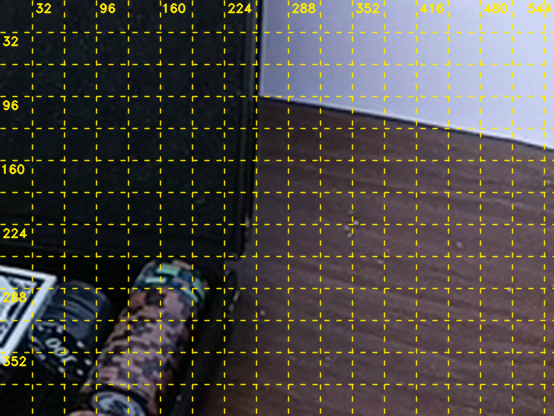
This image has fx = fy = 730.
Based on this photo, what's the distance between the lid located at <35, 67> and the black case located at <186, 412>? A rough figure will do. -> Roughly 214 mm
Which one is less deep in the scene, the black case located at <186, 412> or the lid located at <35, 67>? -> The black case
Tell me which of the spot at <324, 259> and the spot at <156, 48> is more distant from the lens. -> The spot at <324, 259>
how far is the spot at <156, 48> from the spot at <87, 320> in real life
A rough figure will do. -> Roughly 149 mm
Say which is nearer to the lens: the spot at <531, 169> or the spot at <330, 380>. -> The spot at <330, 380>
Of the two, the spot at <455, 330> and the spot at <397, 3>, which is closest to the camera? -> The spot at <455, 330>
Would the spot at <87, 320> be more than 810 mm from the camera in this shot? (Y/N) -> N
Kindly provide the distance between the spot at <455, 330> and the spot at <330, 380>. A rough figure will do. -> Roughly 81 mm
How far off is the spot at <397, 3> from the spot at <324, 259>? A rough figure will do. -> Roughly 217 mm
